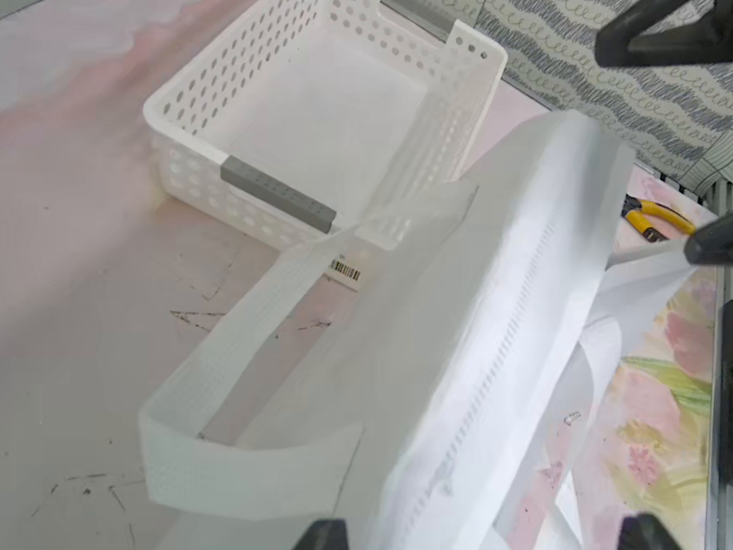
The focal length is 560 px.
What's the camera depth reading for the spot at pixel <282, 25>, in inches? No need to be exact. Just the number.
21
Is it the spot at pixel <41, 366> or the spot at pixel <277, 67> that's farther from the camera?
spot at pixel <277, 67>
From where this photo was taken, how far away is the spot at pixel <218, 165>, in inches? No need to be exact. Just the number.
16
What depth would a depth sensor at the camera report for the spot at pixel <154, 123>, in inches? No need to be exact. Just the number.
16
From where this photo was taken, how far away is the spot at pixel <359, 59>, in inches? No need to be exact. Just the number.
24
